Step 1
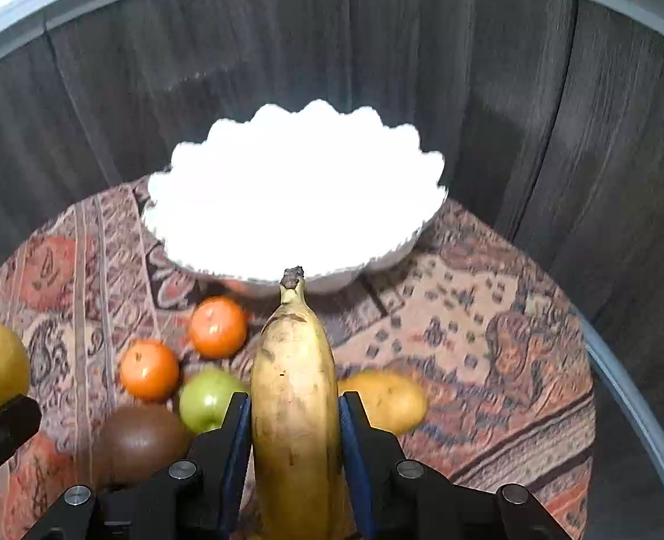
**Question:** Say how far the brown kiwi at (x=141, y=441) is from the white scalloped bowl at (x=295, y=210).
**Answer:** 27 cm

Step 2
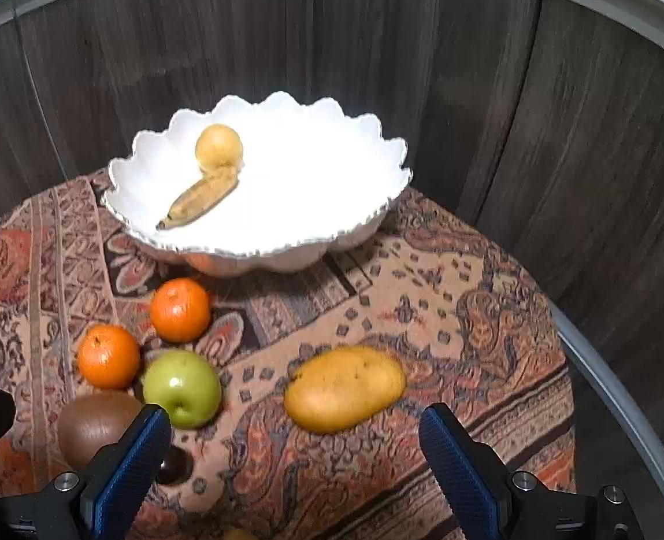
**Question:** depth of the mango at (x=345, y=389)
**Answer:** 19 cm

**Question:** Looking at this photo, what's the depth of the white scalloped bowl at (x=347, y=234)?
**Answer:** 25 cm

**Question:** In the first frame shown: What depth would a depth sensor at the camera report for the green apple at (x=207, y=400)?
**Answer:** 20 cm

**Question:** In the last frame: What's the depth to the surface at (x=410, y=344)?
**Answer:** 26 cm

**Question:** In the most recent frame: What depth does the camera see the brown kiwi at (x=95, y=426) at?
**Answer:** 15 cm

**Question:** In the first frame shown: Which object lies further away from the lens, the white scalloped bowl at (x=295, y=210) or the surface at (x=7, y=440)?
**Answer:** the white scalloped bowl at (x=295, y=210)

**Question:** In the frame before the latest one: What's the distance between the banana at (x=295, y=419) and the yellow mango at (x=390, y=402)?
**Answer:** 12 cm

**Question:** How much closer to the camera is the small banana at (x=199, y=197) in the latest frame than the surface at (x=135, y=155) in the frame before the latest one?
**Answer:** 16 cm

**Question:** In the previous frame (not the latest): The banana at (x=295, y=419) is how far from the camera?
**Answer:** 10 cm

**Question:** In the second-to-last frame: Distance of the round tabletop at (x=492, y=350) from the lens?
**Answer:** 26 cm

